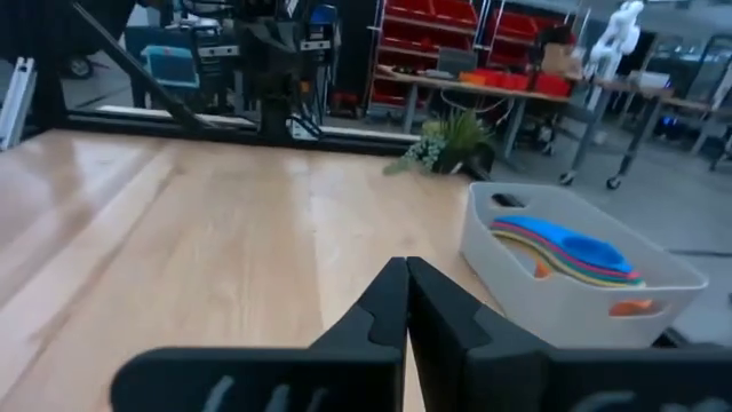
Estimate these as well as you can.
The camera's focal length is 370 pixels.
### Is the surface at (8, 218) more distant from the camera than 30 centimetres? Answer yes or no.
Yes

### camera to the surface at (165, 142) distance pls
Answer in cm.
Close to 62.8 centimetres.

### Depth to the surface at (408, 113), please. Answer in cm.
About 345.8 centimetres.

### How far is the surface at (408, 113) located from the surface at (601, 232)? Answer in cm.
Just about 320.0 centimetres.

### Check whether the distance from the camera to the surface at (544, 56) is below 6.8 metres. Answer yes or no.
Yes

